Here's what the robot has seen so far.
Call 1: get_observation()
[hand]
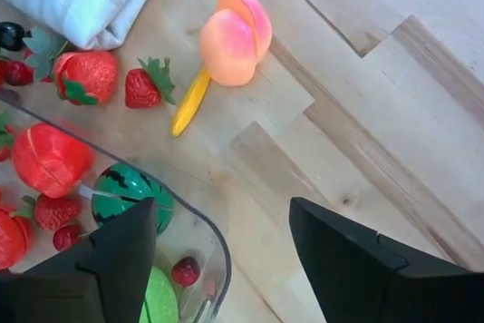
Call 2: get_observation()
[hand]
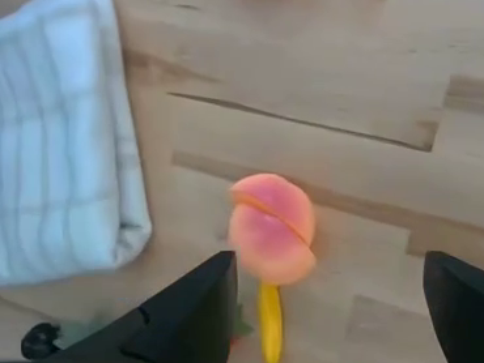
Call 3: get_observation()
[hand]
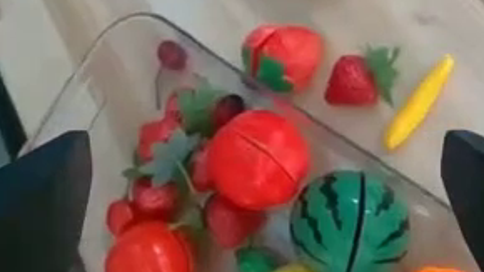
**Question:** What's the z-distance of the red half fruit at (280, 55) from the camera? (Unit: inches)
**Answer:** 12.9 inches

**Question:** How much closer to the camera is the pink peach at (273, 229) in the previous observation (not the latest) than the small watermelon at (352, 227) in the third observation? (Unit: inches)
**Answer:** 1.9 inches

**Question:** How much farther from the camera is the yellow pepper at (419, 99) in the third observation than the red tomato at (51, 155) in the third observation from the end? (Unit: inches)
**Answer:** 4.5 inches

